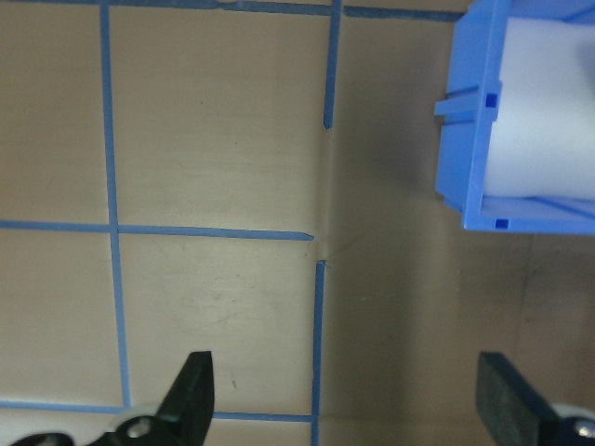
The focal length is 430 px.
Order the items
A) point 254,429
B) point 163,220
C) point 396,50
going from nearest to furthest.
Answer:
1. point 396,50
2. point 163,220
3. point 254,429

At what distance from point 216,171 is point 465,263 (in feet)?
0.982

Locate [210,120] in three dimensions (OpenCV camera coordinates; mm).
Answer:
(-98, -112, 466)

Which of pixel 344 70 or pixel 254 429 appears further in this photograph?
pixel 254 429

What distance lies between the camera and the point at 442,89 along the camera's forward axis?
0.449 metres

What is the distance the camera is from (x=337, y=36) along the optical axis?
442mm

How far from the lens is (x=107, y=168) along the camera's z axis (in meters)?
0.482

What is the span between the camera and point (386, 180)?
472mm

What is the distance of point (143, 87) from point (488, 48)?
0.340 m

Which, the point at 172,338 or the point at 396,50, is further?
the point at 172,338

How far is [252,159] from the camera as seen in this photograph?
1.553 feet

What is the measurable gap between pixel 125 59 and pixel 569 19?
1.475ft

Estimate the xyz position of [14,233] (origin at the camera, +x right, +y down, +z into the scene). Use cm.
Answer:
(-33.7, 1.2, 50.3)

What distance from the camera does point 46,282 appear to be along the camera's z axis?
0.515 m

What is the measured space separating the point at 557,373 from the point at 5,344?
678mm

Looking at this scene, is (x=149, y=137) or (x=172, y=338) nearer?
(x=149, y=137)

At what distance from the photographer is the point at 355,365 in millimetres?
522

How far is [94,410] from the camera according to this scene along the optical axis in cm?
55.1

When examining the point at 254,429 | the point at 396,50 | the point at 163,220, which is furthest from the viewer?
the point at 254,429

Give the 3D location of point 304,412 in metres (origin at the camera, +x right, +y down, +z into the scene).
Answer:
(0.004, 0.237, 0.539)

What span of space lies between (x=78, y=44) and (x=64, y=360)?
376 millimetres

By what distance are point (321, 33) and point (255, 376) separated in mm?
402

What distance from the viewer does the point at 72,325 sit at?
526 mm
